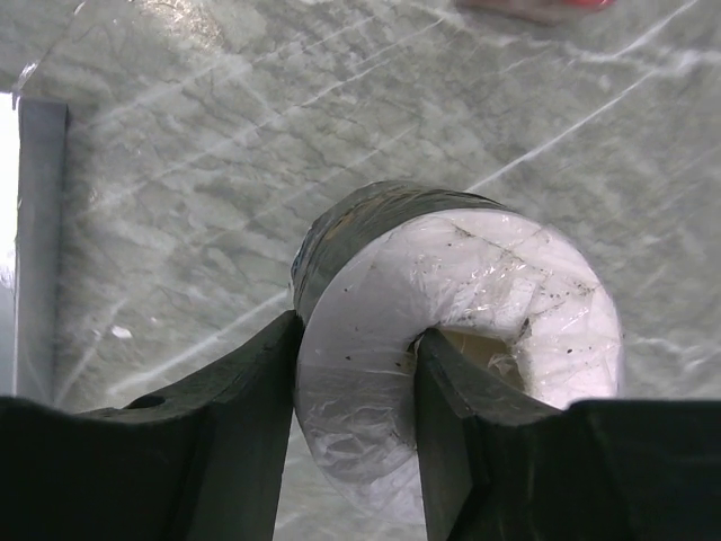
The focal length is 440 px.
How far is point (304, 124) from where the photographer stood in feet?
0.656

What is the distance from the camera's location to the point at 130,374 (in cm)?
21.2

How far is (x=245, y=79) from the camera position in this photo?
18.8 centimetres

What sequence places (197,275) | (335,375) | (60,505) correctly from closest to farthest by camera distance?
(60,505) → (335,375) → (197,275)

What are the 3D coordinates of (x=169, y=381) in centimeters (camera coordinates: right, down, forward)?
(-9.9, 5.6, 21.9)

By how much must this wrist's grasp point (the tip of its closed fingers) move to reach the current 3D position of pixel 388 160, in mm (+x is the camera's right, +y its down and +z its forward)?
(15, -71, 67)

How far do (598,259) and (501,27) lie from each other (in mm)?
148

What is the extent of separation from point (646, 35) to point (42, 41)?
0.929 feet

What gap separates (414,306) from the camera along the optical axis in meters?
0.118

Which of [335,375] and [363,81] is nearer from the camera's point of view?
[335,375]

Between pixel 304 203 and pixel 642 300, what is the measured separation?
23.5 cm

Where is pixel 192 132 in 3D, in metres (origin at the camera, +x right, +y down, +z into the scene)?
(-0.076, -0.058, 0.188)

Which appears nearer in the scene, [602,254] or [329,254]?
[329,254]

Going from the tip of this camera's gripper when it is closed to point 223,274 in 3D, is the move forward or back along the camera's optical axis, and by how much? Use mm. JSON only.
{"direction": "forward", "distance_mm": 61}

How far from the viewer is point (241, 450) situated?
0.256 feet

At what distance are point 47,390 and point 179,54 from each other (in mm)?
159

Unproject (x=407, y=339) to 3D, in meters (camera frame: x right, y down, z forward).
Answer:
(0.010, 0.019, 0.120)

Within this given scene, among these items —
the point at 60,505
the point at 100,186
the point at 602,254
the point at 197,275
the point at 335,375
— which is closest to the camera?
the point at 60,505

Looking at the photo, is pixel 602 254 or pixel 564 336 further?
pixel 602 254

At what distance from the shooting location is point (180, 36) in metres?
0.177

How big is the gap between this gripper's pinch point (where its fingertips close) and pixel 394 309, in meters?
0.035

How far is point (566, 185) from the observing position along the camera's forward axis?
0.249 metres

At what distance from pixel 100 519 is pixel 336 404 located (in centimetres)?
8.0

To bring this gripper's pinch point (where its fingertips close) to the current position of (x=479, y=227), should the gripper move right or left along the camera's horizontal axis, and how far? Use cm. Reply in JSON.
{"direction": "right", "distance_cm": 3.5}

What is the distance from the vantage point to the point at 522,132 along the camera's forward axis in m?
0.232

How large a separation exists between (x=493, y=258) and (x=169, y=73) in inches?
5.95

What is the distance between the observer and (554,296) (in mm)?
122
